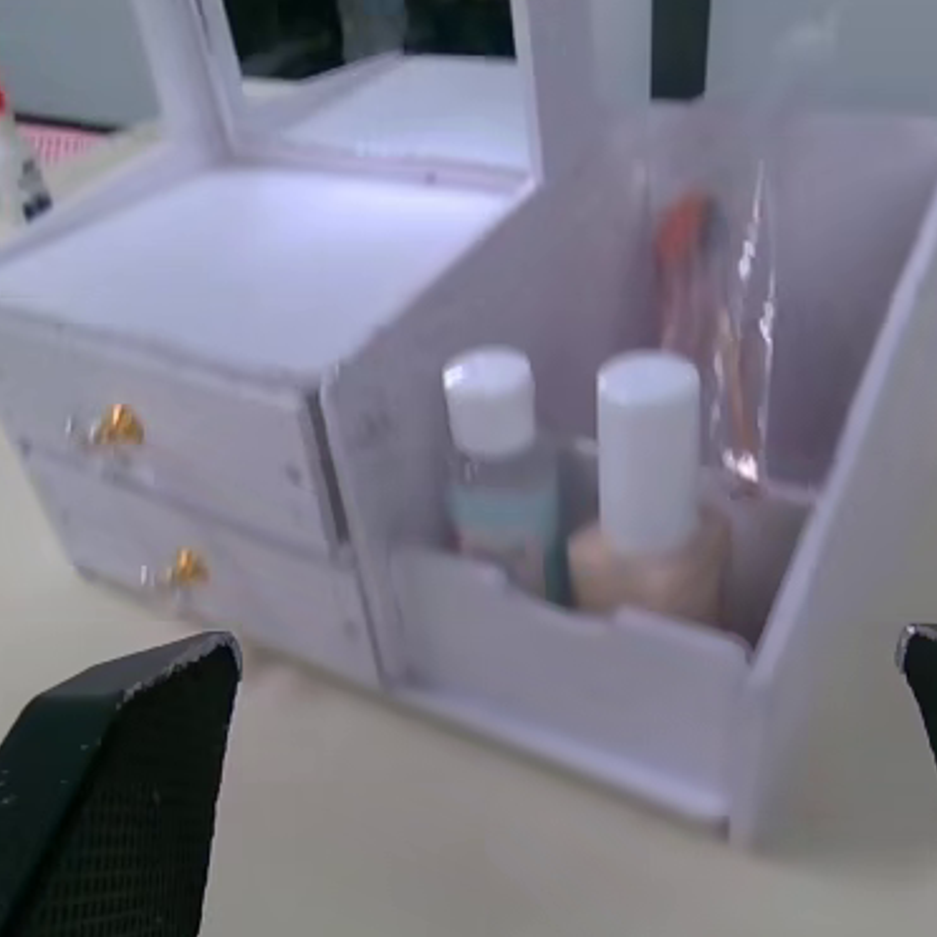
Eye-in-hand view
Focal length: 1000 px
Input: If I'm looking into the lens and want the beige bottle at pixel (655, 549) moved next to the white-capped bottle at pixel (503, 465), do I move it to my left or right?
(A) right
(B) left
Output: A
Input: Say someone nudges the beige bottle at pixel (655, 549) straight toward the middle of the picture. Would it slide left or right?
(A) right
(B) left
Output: B
